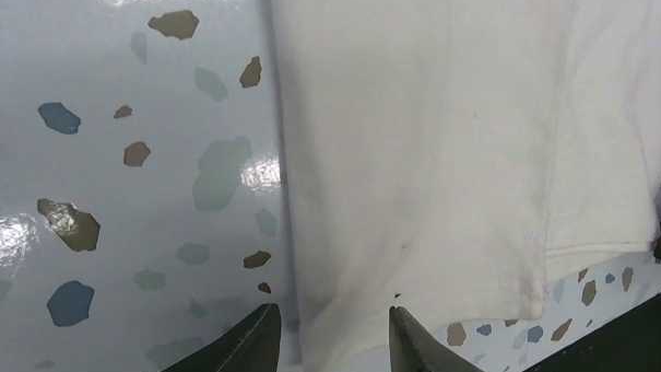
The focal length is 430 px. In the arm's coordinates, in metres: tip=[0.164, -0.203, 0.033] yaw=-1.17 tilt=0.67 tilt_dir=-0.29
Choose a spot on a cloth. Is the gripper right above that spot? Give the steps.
Cloth: at (482, 124)
Where the gripper would land: (309, 288)
Error right in the picture ≈ 0.086 m
Error up in the picture ≈ 0.060 m
Picture right, in the arm's axes = (cos(yaw), sin(yaw)) = (cos(-1.17), sin(-1.17)) = (0.390, -0.921)
Picture up, in the arm's axes = (-sin(yaw), cos(yaw)) = (0.921, 0.390)
Move = error right * picture right + error up * picture up = 0.086 * (0.390, -0.921) + 0.060 * (0.921, 0.390) = (0.089, -0.056) m
Goal = tip + move = (0.164, -0.203) + (0.089, -0.056) = (0.253, -0.259) m
Length of the move = sqrt(0.089^2 + (-0.056)^2) = 0.105 m
Lined up (within 0.02 m)? 0.105 >= 0.02, so no
